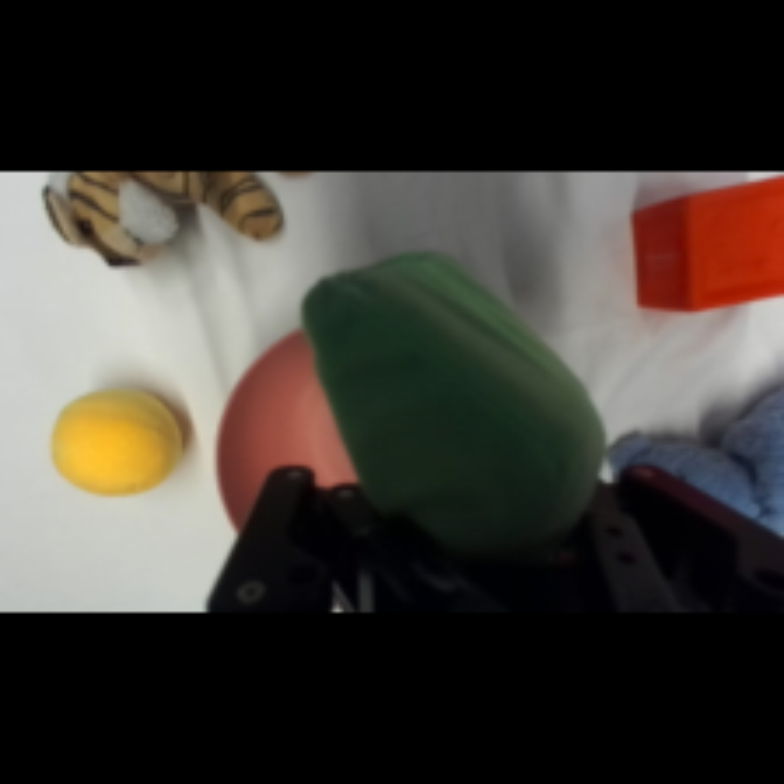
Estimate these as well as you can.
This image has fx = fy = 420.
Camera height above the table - 267 millimeters
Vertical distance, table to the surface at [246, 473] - 47 millimeters
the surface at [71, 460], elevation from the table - 60 millimeters
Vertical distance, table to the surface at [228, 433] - 58 millimeters
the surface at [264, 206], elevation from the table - 18 millimeters
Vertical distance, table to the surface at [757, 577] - 191 millimeters
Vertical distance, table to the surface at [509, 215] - 0 millimeters
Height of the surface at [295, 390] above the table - 24 millimeters
